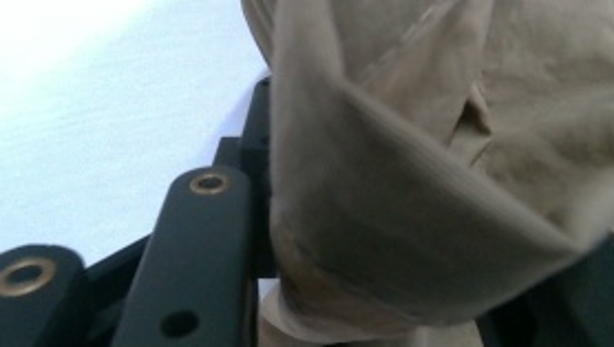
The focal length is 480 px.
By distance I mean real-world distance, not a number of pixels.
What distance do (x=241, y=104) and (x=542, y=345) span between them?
12.7 cm

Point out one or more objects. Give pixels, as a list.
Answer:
- tan cloth (462, 116)

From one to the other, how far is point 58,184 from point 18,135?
0.074 feet

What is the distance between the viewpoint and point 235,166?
93mm

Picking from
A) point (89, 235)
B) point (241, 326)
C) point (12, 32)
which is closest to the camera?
point (241, 326)

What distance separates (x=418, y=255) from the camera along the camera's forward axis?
6.5 cm

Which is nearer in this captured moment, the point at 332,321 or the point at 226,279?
the point at 226,279

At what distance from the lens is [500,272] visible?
0.063 m

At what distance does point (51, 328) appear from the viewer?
55mm

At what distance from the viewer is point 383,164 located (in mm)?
57

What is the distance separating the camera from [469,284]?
0.065 meters

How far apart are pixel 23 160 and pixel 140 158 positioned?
0.114ft

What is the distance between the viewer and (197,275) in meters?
0.062

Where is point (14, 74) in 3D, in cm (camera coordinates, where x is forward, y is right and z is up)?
(16.1, -9.9, 3.4)

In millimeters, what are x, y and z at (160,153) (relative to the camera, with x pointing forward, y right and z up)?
(156, -48, 7)

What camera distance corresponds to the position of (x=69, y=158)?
5.95 inches

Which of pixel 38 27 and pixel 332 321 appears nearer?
pixel 332 321

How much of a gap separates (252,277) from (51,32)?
14.9cm
